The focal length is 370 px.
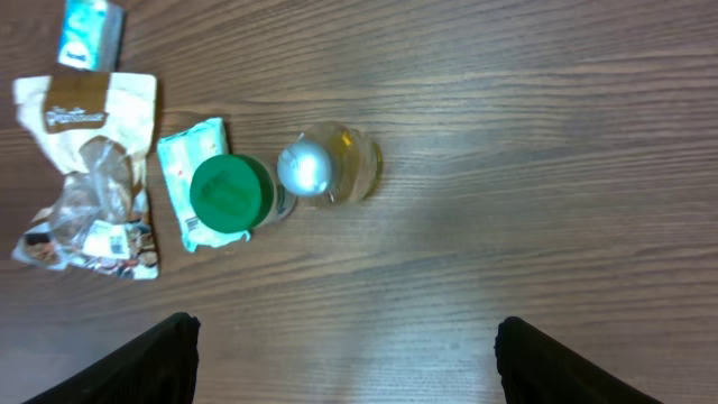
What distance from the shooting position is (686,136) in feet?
0.974

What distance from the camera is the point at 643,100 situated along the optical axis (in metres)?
0.301

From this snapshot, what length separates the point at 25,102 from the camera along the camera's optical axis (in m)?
0.380

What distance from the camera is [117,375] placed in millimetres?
61

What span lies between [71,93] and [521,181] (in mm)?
449

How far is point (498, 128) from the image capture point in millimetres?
327

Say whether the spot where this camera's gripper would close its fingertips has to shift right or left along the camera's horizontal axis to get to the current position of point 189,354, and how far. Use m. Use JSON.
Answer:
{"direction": "left", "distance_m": 0.040}

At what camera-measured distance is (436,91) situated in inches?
13.20

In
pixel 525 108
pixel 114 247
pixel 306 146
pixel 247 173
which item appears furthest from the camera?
pixel 114 247

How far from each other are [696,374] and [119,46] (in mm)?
645

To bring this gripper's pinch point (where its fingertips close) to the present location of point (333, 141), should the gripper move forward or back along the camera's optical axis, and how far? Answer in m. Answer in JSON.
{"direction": "forward", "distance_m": 0.131}

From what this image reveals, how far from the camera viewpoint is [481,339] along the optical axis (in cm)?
34.4

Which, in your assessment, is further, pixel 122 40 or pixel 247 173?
pixel 122 40

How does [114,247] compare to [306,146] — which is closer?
[306,146]

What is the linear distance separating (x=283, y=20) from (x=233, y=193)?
186 mm

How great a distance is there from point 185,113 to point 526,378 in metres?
0.404

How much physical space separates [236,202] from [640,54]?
1.167ft

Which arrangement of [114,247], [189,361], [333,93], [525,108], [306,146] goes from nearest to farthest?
1. [189,361]
2. [306,146]
3. [525,108]
4. [333,93]
5. [114,247]

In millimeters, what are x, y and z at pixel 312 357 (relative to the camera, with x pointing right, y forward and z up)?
(-46, 382, -165)

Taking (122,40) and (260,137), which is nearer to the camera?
(260,137)

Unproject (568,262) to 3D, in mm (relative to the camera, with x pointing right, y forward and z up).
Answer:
(190, 323, -55)

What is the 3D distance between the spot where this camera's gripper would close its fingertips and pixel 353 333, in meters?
0.294

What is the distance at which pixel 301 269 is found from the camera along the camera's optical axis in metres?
0.377

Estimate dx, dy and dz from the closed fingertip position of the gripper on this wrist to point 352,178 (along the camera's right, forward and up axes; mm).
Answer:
(-2, 151, 49)

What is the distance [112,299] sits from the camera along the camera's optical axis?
430 millimetres

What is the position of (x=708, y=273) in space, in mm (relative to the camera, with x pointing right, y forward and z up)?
(294, 301, -61)

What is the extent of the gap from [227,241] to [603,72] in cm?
38.9
